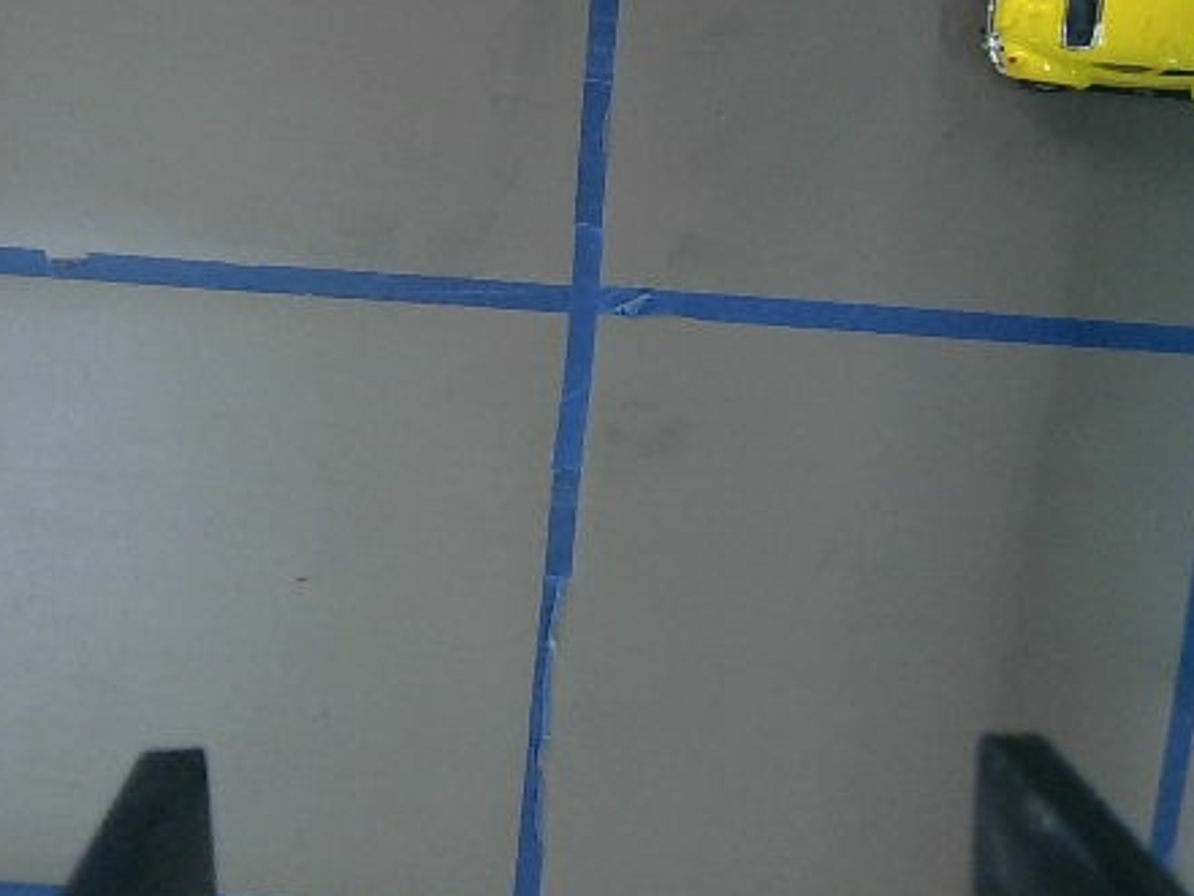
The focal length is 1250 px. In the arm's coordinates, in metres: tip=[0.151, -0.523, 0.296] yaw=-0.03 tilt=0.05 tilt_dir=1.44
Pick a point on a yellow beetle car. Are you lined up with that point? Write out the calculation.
Yellow beetle car: pixel (1078, 14)
Spot straight below the gripper: (524, 437)
Offset right in the image ≈ 0.182 m
Offset up in the image ≈ 0.143 m
Image right, in the arm's axes = (cos(yaw), sin(yaw)) = (cos(-0.03), sin(-0.03)) = (1.000, -0.030)
Image up, in the arm's axes = (-sin(yaw), cos(yaw)) = (0.030, 1.000)
Move = offset right * image right + offset up * image up = 0.182 * (1.000, -0.030) + 0.143 * (0.030, 1.000) = (0.186, 0.138) m
Target = tip + move = (0.151, -0.523) + (0.186, 0.138) = (0.337, -0.385) m
Length of the move = sqrt(0.186^2 + 0.138^2) = 0.232 m
Lined up (within 0.02 m)? 0.232 >= 0.02, so no
